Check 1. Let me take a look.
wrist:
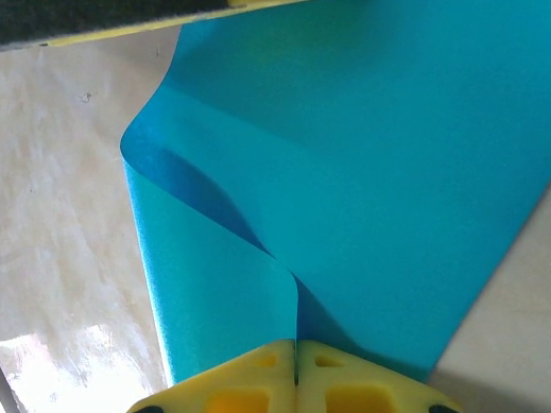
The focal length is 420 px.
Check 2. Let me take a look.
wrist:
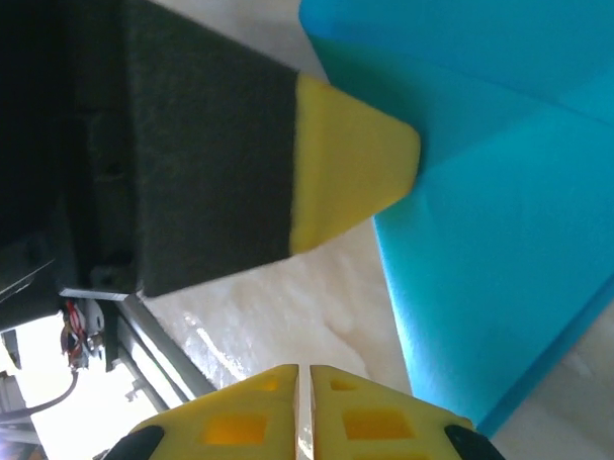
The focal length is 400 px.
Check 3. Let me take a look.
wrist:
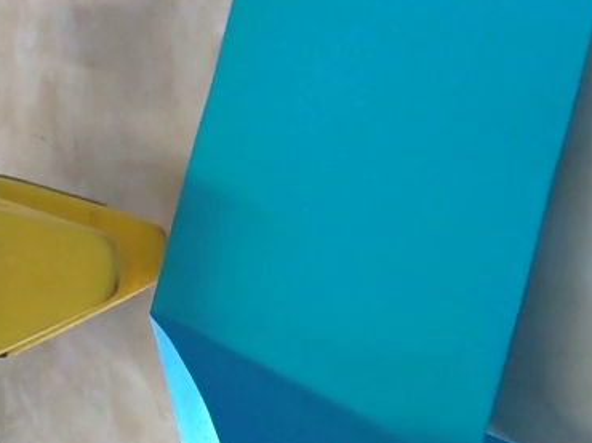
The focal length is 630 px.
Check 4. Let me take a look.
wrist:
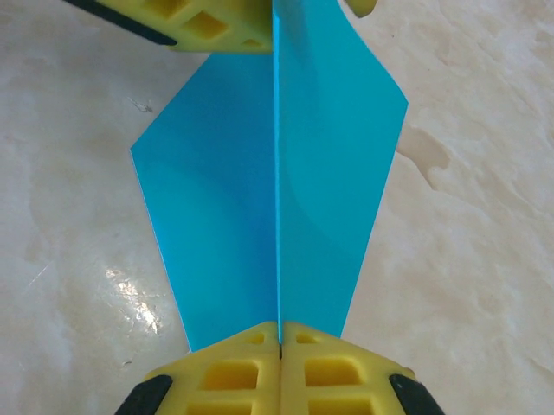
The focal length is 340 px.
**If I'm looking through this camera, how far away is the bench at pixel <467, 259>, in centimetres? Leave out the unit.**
15.0

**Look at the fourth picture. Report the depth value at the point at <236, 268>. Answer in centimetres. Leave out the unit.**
12.0

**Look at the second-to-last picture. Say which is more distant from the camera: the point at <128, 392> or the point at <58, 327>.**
point at <128, 392>

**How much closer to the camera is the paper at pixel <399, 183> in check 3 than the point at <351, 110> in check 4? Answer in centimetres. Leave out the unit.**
4.5

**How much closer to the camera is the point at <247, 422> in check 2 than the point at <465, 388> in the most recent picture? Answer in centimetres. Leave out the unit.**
5.4

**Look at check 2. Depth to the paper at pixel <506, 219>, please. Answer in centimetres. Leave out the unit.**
9.0

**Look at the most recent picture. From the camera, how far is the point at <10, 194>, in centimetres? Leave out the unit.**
10.9

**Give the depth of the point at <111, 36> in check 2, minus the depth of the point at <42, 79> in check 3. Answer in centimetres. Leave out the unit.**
-20.8

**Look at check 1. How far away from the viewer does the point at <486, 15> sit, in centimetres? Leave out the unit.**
6.5

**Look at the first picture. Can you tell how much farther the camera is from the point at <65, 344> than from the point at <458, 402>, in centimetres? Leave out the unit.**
11.0

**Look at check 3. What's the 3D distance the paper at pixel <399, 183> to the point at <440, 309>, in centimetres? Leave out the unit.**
2.5

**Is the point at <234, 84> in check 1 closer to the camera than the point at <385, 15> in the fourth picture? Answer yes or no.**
yes

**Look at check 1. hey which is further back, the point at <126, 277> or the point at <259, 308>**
point at <126, 277>

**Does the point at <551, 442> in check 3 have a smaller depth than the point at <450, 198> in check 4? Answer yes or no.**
yes

